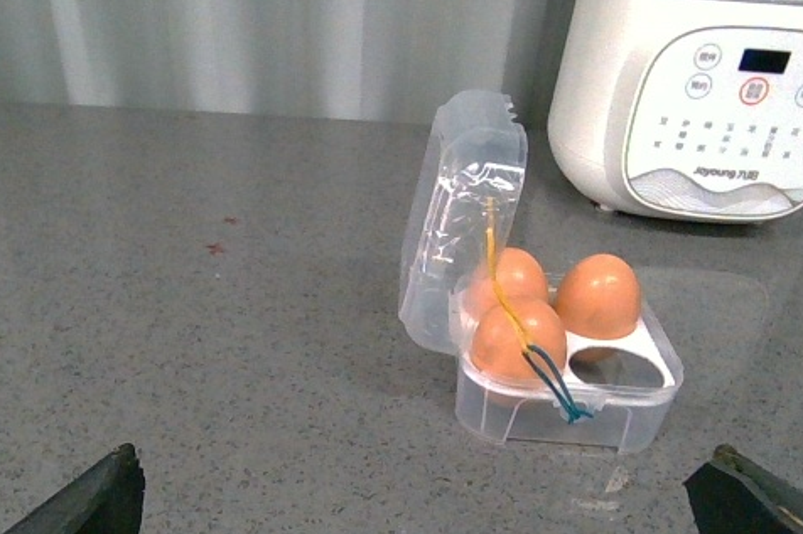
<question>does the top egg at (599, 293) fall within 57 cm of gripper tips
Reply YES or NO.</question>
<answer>YES</answer>
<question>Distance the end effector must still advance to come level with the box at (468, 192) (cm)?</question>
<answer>approximately 17.0 cm</answer>
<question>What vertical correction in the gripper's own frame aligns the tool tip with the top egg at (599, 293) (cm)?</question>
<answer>down by 7.9 cm</answer>
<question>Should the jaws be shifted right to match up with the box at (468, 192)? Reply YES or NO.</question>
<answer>YES</answer>
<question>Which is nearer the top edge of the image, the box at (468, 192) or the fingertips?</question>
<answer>the box at (468, 192)</answer>
